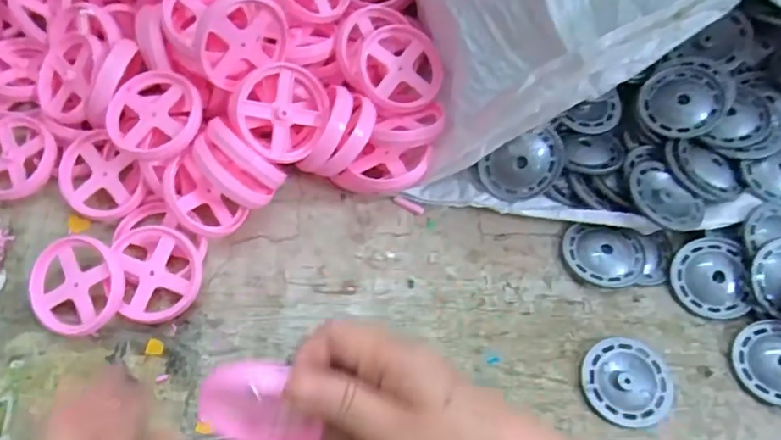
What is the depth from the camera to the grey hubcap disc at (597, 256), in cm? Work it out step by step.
Edges: (561, 256), (644, 256)
Real size across the view ~ 6.0 cm
Size in the image = 644 - 561 = 83 px
Focal length ~ 530 px
Distance from the camera = focal length * real size / size in the image = 530 * 6.0 / 83 = 38.3 cm
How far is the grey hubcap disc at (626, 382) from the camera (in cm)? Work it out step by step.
Edges: (579, 384), (673, 384)
Real size across the view ~ 6.2 cm
Size in the image = 673 - 579 = 94 px
Distance from the camera = focal length * real size / size in the image = 530 * 6.2 / 94 = 35.0 cm
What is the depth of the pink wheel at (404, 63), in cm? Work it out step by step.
Edges: (399, 24), (399, 113)
Real size across the view ~ 6.4 cm
Size in the image = 113 - 24 = 89 px
Distance from the camera = focal length * real size / size in the image = 530 * 6.4 / 89 = 38.1 cm
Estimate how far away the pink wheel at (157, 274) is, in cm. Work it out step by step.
Edges: (155, 225), (155, 324)
Real size across the view ~ 6.8 cm
Size in the image = 324 - 225 = 99 px
Distance from the camera = focal length * real size / size in the image = 530 * 6.8 / 99 = 36.4 cm
